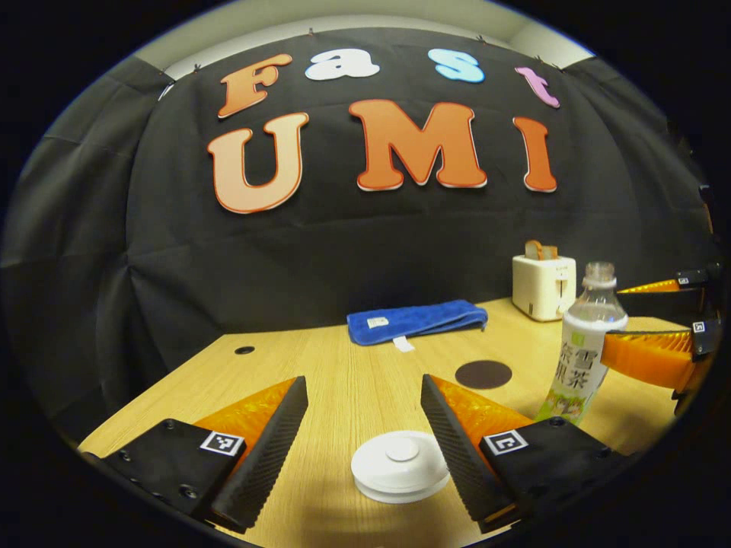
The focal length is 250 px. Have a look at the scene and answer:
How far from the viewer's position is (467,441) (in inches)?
2.65

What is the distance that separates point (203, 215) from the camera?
581 millimetres

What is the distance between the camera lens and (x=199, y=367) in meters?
0.44

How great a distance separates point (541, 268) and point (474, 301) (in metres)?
0.26

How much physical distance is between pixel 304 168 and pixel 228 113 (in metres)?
0.39

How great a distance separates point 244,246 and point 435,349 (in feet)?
1.89

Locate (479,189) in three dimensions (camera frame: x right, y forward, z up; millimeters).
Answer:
(314, 584, 264)

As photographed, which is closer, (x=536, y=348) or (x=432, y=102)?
(x=536, y=348)

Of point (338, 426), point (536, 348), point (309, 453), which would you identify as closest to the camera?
point (309, 453)

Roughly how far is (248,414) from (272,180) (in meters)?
0.66

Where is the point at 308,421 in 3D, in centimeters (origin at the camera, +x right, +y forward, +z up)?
(-8.2, 28.4, -24.1)

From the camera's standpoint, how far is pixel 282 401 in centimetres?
10.6

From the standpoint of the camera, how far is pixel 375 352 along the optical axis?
51.4 cm

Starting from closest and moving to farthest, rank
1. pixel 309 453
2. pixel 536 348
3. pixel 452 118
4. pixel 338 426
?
pixel 309 453 → pixel 338 426 → pixel 536 348 → pixel 452 118

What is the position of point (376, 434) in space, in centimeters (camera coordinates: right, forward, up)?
(1.5, 24.7, -23.1)

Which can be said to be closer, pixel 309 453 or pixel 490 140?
pixel 309 453

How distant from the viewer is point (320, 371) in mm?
446

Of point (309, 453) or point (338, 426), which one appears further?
point (338, 426)

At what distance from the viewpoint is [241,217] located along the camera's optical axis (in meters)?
0.60

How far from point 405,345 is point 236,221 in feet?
1.91

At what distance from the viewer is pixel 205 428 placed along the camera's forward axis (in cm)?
6.3

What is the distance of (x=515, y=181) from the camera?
1.866 feet
